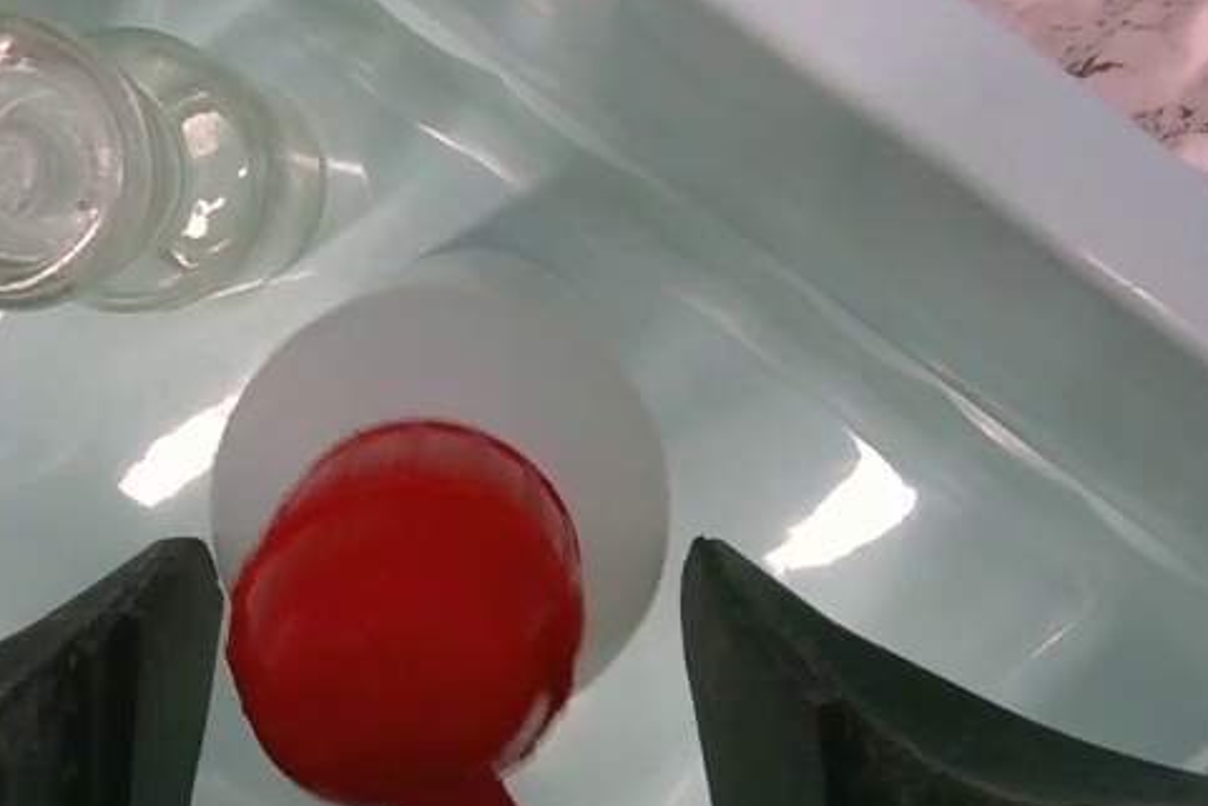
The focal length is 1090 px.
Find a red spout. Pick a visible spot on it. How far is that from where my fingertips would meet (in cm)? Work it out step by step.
Where the fingertips would meet: at (448, 564), depth ≈ 14.9 cm
Red spout: at (410, 583), depth ≈ 9.0 cm
Forward = object depth - fingertip depth = 9.0 - 14.9 = -5.9 cm
Right of the fingertips ≈ -0.1 cm
Down from the fingertips ≈ -0.6 cm
Straight-line distance = √(forward² + right² + down²) = √((-5.9)² + (-0.1)² + (-0.6)²) = 5.9 cm
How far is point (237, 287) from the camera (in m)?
0.22
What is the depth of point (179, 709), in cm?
12.8
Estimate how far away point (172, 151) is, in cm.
14.8
